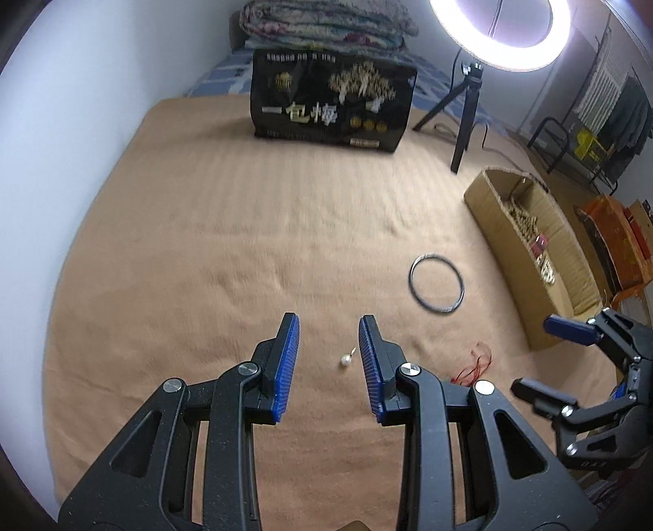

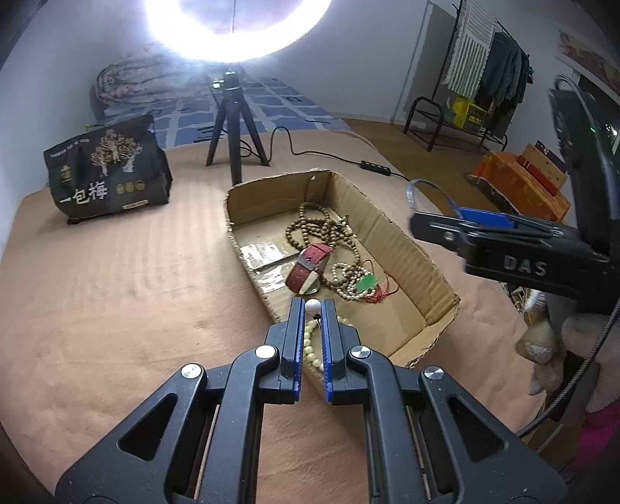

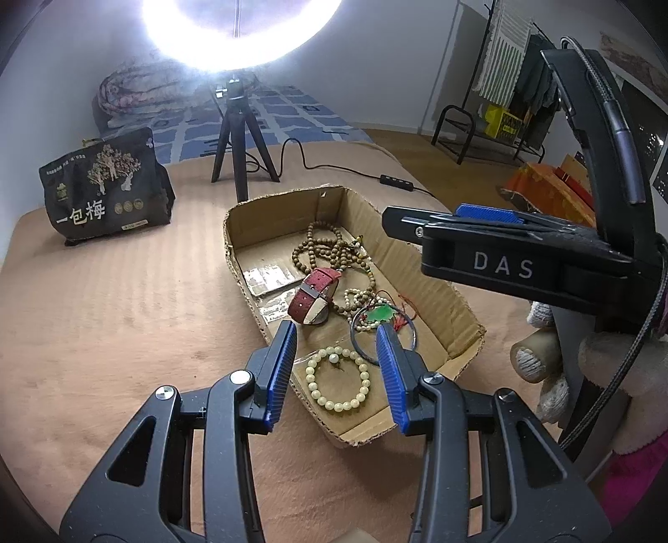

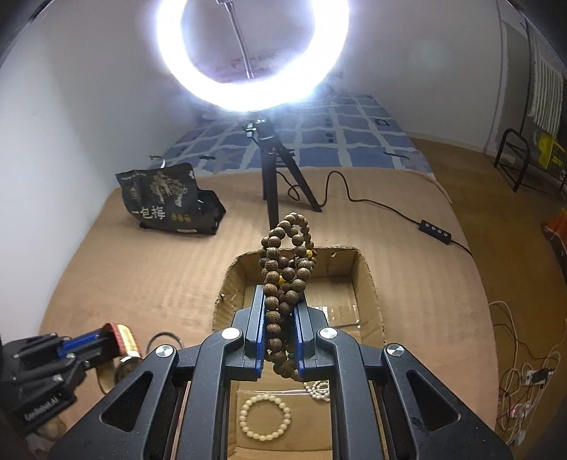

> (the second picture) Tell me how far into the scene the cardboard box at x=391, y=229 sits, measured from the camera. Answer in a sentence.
Measured from the camera, the cardboard box at x=391, y=229 is 28.1 centimetres away.
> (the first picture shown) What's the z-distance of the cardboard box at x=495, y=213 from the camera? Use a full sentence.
The distance between the camera and the cardboard box at x=495, y=213 comes out to 26.9 centimetres.
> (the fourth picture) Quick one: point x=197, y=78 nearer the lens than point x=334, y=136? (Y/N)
Y
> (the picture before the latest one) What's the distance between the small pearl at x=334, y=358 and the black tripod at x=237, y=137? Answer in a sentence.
The vector from the small pearl at x=334, y=358 to the black tripod at x=237, y=137 has a length of 30.6 centimetres.
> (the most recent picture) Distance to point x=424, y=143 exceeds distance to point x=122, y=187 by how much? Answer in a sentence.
Along the optical axis, point x=424, y=143 is offset behind point x=122, y=187 by 85.0 centimetres.
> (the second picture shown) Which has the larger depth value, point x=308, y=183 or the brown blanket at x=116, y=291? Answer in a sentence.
From the camera's viewpoint, the farther of point x=308, y=183 and the brown blanket at x=116, y=291 is point x=308, y=183.
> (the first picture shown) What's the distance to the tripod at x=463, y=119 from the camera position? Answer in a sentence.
Seen from the camera, the tripod at x=463, y=119 lies at a depth of 33.5 centimetres.
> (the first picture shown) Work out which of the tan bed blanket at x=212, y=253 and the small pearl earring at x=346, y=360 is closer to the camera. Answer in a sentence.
The nearer to the camera, of the tan bed blanket at x=212, y=253 and the small pearl earring at x=346, y=360, is the small pearl earring.
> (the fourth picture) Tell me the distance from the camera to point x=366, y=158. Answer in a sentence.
The estimated depth of point x=366, y=158 from the camera is 54.0 centimetres.
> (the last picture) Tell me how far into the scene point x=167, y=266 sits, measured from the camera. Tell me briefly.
The camera is separated from point x=167, y=266 by 36.3 centimetres.
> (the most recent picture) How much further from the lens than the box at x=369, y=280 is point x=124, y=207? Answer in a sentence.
How much farther point x=124, y=207 is than the box at x=369, y=280 from the camera: 29.3 centimetres.
